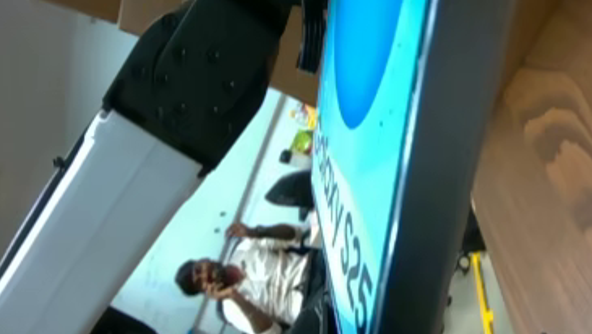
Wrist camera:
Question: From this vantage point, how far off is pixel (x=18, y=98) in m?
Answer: 2.73

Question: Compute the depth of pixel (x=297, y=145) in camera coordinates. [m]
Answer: 2.64

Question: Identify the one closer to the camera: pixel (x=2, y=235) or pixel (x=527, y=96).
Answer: pixel (x=527, y=96)

